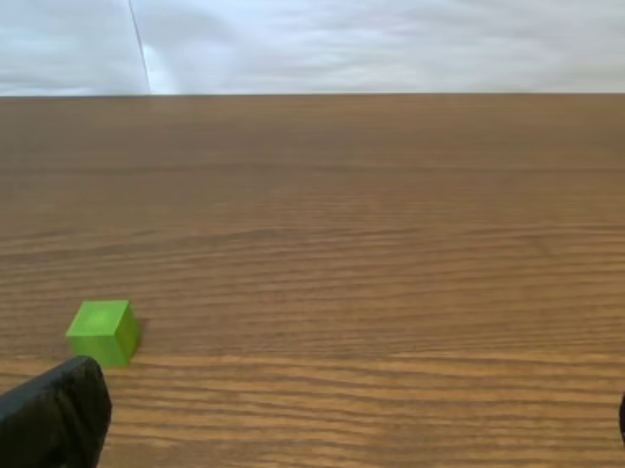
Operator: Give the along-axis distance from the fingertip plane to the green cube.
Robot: About 15.0 centimeters.
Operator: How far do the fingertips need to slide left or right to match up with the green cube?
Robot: 14.2 centimeters left.
